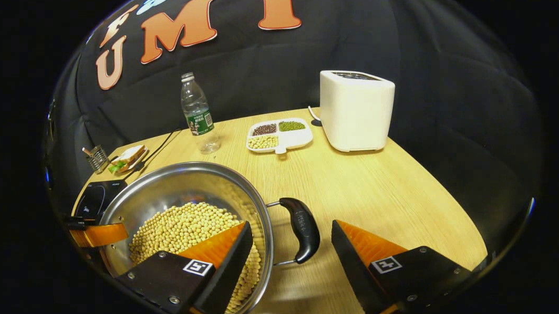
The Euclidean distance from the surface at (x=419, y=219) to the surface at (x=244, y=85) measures 24.8in.
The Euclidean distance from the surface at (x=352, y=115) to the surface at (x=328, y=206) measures 6.5in.
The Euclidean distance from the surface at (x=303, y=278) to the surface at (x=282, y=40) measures 26.5in.
